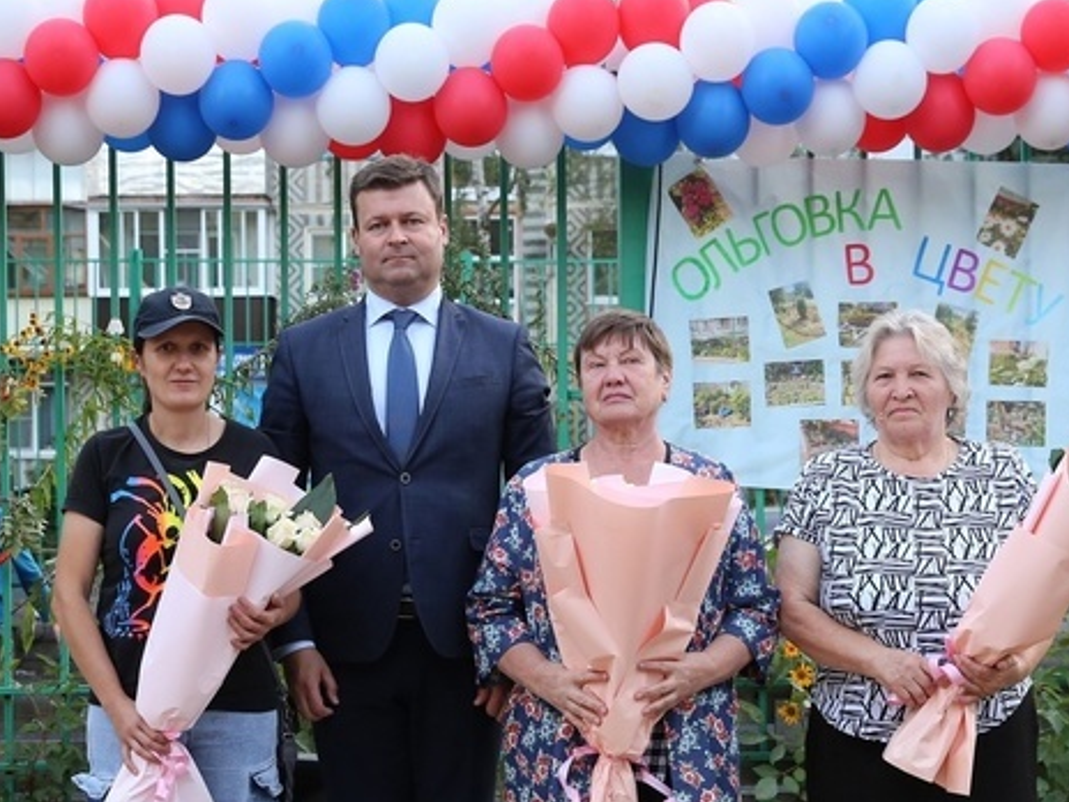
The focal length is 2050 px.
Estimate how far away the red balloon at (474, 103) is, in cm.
505.9
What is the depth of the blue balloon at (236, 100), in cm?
502.7
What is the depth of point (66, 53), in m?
4.95
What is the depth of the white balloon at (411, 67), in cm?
498.0
